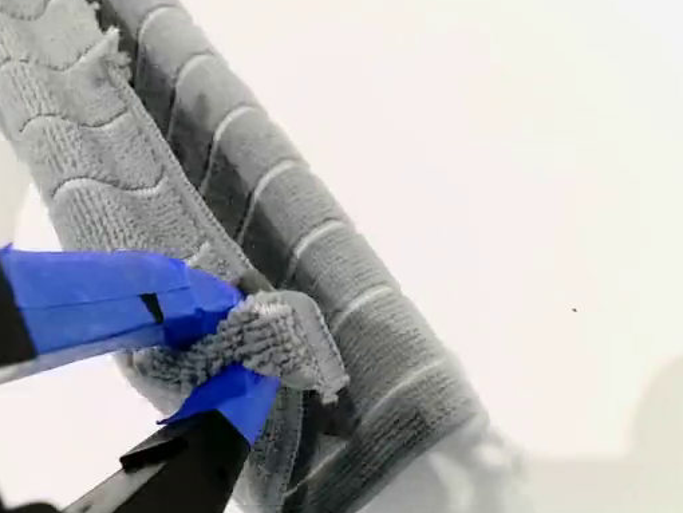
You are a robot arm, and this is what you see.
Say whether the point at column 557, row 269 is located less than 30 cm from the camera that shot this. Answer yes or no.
Yes
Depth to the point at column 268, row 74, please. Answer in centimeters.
19
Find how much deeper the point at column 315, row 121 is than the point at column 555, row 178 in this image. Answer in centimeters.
3
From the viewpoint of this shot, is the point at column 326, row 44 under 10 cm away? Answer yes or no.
No
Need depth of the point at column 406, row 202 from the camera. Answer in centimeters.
18
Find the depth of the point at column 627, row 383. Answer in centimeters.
15
